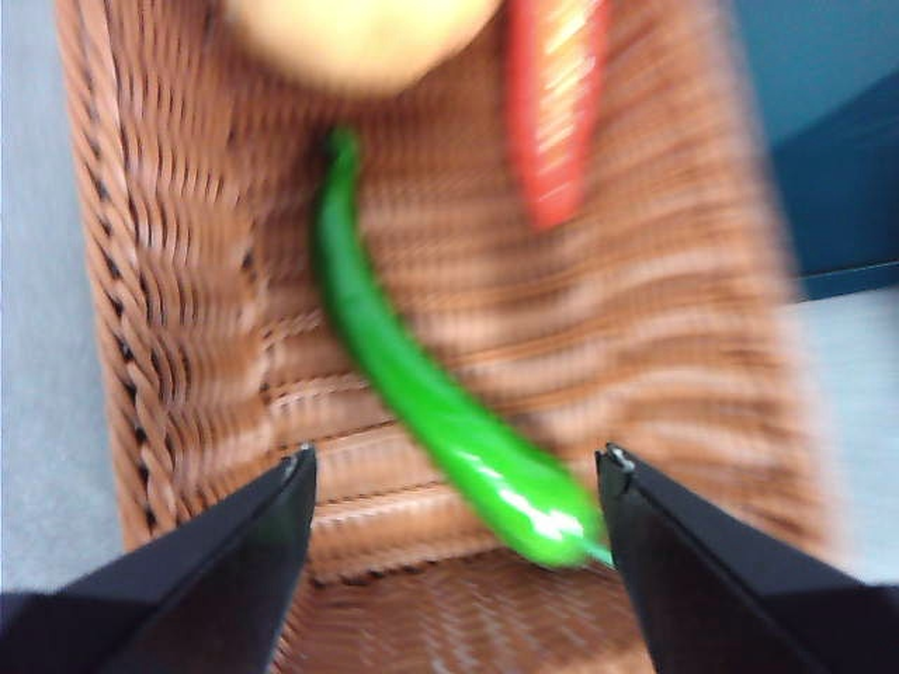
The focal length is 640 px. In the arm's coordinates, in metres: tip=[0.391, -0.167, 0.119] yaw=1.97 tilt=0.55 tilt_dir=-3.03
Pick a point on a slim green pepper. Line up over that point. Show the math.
Slim green pepper: at (429, 395)
Where the gripper would land: (424, 459)
Gap right in the picture ≈ 0.001 m
Gap up in the picture ≈ 0.019 m
Picture right, in the arm's axes = (cos(yaw), sin(yaw)) = (cos(1.97), sin(1.97)) = (-0.389, 0.921)
Picture up, in the arm's axes = (-sin(yaw), cos(yaw)) = (-0.921, -0.389)
Move = gap right × picture right + gap up × picture up = 0.001 × (-0.389, 0.921) + 0.019 × (-0.921, -0.389) = (-0.018, -0.006) m
New position = tip + move = (0.391, -0.167) + (-0.018, -0.006) = (0.373, -0.173) m
Distance to move = √((-0.018)² + (-0.006)²) = 0.019 m
Lined up to begin with (within 0.02 m)? 0.019 < 0.02, so yes
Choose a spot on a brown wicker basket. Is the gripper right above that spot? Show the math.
Brown wicker basket: at (170, 281)
Where the gripper would land: (424, 459)
Gap right in the picture ≈ -0.072 m
Gap up in the picture ≈ 0.050 m
Picture right, in the arm's axes = (cos(yaw), sin(yaw)) = (cos(1.97), sin(1.97)) = (-0.389, 0.921)
Picture up, in the arm's axes = (-sin(yaw), cos(yaw)) = (-0.921, -0.389)
Move = gap right × picture right + gap up × picture up = -0.072 × (-0.389, 0.921) + 0.050 × (-0.921, -0.389) = (-0.018, -0.086) m
New position = tip + move = (0.391, -0.167) + (-0.018, -0.086) = (0.373, -0.253) m
Distance to move = √((-0.018)² + (-0.086)²) = 0.088 m
Lined up (within 0.02 m)? 0.088 ≥ 0.02, so no
